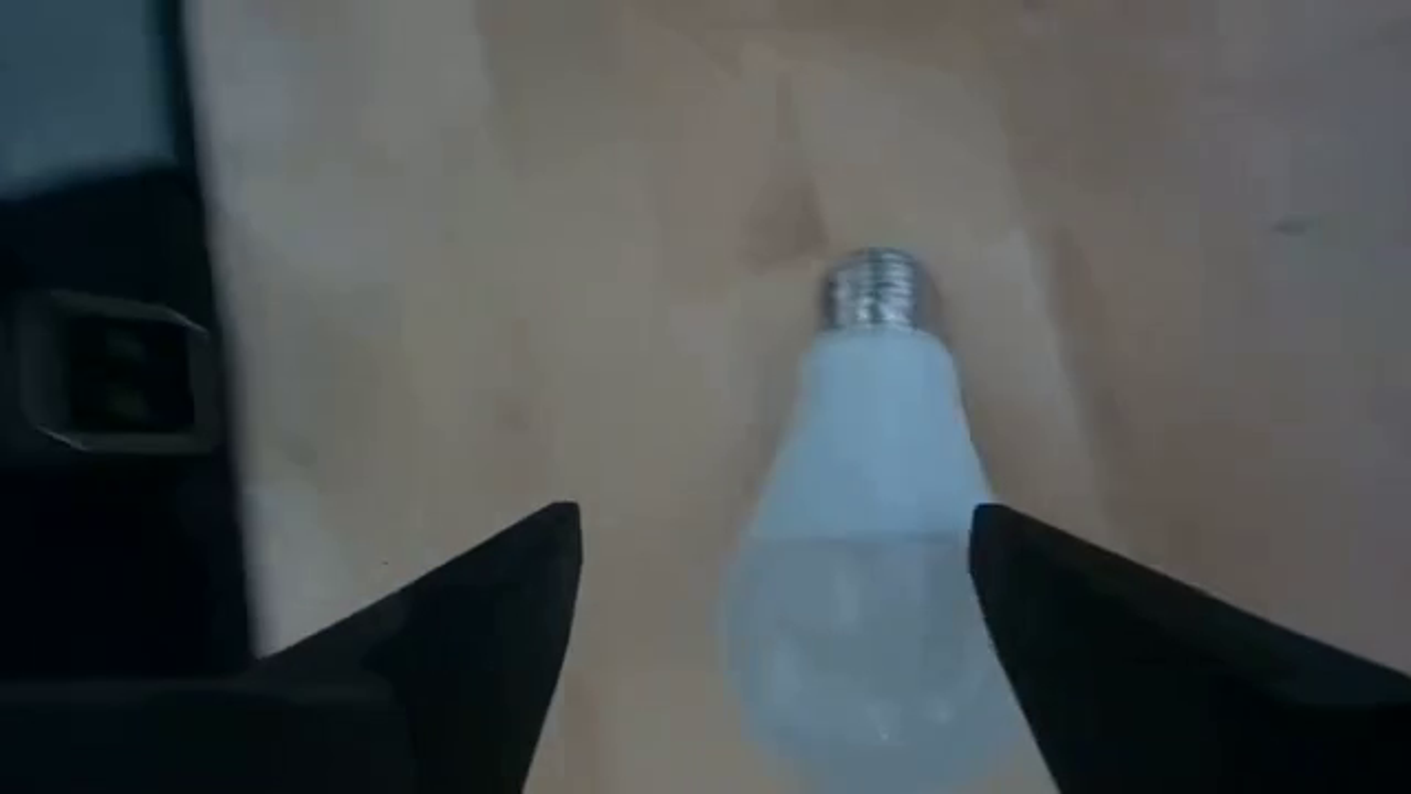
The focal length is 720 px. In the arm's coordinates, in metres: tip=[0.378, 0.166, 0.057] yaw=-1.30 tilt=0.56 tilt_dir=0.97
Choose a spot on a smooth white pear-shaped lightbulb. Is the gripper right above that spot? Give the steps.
Smooth white pear-shaped lightbulb: pixel (867, 497)
Spot straight below the gripper: (843, 500)
Gap right in the image ≈ 0.005 m
Gap up in the image ≈ 0.001 m
Image right, in the arm's axes = (cos(yaw), sin(yaw)) = (cos(-1.30), sin(-1.30)) = (0.267, -0.964)
Image up, in the arm's axes = (-sin(yaw), cos(yaw)) = (0.964, 0.267)
Move = gap right × image right + gap up × image up = 0.005 × (0.267, -0.964) + 0.001 × (0.964, 0.267) = (0.002, -0.005) m
Goal = tip + move = (0.378, 0.166) + (0.002, -0.005) = (0.380, 0.161) m
Distance to move = √(0.002² + (-0.005)²) = 0.005 m
Lined up (within 0.02 m)? 0.005 < 0.02, so yes
